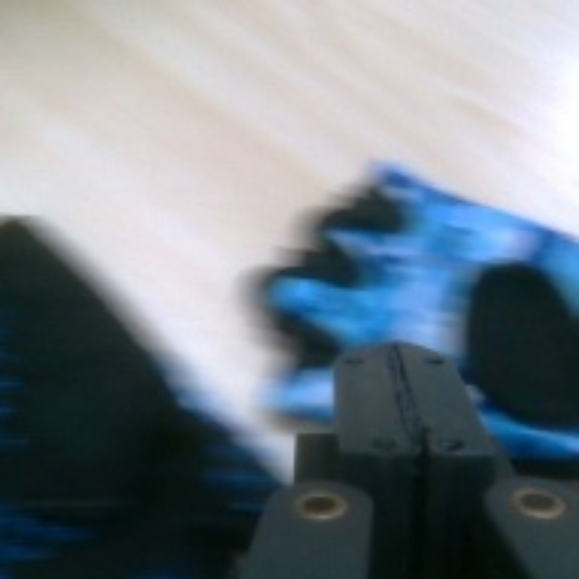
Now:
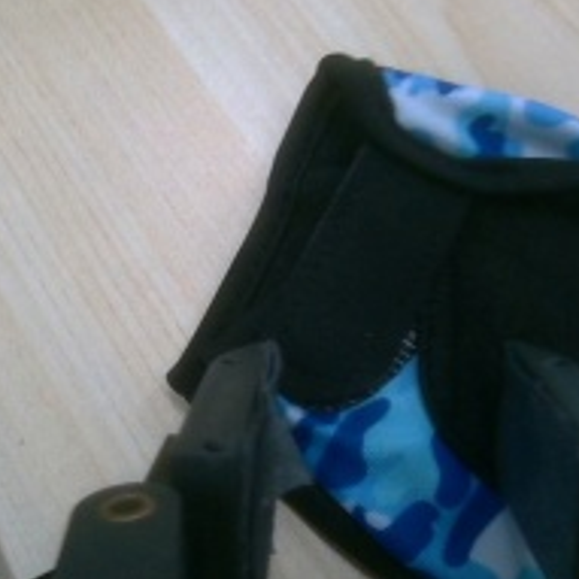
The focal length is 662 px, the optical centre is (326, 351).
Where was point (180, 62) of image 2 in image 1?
[181, 71]
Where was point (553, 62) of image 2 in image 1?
[397, 54]
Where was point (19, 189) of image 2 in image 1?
[100, 144]
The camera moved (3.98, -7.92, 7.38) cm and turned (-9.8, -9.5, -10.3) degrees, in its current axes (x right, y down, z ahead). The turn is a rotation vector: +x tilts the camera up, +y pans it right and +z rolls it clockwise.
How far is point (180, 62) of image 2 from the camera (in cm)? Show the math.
In image 1: (181, 71)
Lens distortion: small
With the camera's turn undone = (181, 71) rotated by (9.8, 9.5, 10.3) degrees = (351, -82)
Disparity in x = 351 - 180 = 171 px
Pixels from centre = 351 - 326 = 25 px
Depth = (focal length · move right - pixels from centre · move ahead) / disparity = (662 · 3.98 - 25 · 7.38) / 171 = (2634.76 - 184.5) / 171 = 2450.26 / 171 = 14.3 cm
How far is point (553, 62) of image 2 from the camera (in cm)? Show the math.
In image 1: (397, 54)
Lens distortion: small
With the camera's turn undone = (397, 54) rotated by (9.8, 9.5, 10.3) degrees = (596, -79)
Disparity in y = -79 - 62 = -141 px
Pixels from centre = -79 - 351 = -430 px
Depth = (focal length · move down - pixels from centre · move ahead) / disparity = (662 · (-7.92) - (-430) · 7.38) / (-141) = (-5243.04 - (-3173.4)) / (-141) = -2069.64 / (-141) = 14.7 cm
